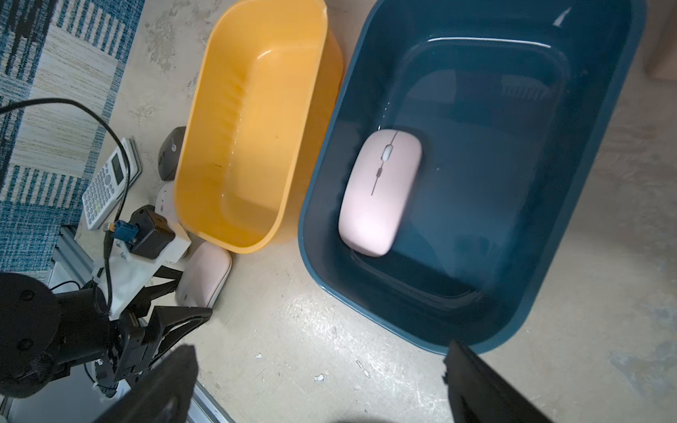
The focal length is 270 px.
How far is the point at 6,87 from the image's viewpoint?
43.0 centimetres

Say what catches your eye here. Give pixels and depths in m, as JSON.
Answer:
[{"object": "dark blue rectangular plastic bin", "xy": [523, 182], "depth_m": 0.224}, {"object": "yellow rectangular plastic bin", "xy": [256, 111], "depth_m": 0.348}]

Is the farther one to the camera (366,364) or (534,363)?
(366,364)

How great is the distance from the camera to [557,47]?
0.726 ft

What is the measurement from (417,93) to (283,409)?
1.091 feet

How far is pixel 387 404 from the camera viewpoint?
249 mm

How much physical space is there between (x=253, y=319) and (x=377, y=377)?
0.507 ft

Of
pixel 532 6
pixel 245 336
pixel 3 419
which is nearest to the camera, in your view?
pixel 532 6

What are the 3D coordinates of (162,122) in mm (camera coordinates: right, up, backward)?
(-301, 141, -442)

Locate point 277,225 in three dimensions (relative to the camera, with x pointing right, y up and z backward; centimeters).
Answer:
(-5.4, -1.1, -23.6)

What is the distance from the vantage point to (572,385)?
202mm

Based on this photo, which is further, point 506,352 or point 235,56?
point 235,56

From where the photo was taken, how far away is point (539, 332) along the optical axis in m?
0.21

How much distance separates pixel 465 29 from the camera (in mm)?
242

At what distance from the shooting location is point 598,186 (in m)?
0.21

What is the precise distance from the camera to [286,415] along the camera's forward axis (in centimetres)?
28.8

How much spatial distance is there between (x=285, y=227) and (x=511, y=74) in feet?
0.74

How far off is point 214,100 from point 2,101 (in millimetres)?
450
